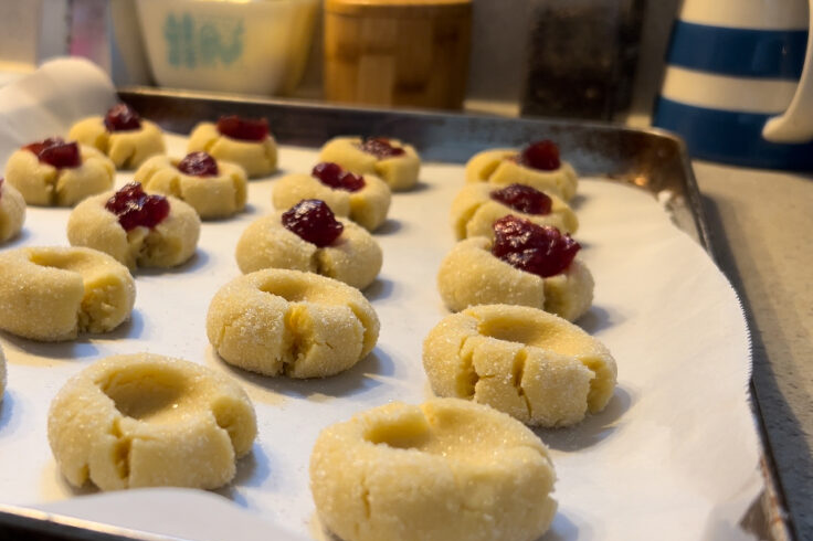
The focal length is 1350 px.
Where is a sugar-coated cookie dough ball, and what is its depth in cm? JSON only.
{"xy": [433, 484], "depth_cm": 24.6}
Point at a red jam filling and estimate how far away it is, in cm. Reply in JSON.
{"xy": [532, 246], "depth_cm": 35.0}
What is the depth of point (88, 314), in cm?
33.4
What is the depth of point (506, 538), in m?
0.25
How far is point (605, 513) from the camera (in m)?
0.26
